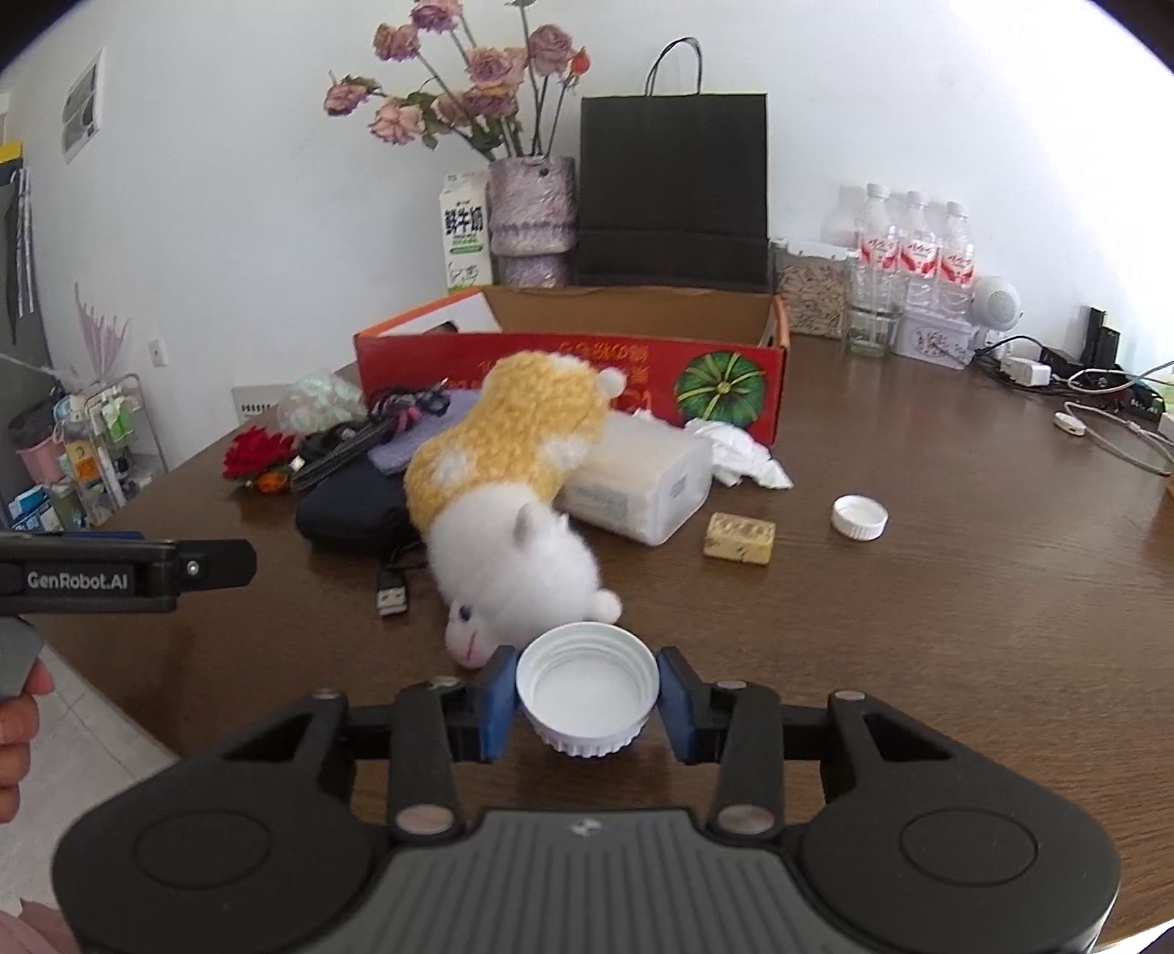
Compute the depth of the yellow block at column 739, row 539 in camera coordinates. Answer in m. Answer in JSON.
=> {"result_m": 0.247}
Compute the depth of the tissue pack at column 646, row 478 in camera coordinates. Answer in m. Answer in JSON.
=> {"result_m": 0.248}
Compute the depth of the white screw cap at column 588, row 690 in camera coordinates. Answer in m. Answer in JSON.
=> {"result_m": 0.126}
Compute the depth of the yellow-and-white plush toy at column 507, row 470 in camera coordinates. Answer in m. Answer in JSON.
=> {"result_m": 0.216}
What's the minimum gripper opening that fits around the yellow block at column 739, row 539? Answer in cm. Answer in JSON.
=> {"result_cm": 3.2}
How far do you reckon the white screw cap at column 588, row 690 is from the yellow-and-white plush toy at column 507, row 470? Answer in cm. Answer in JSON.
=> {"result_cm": 11.4}
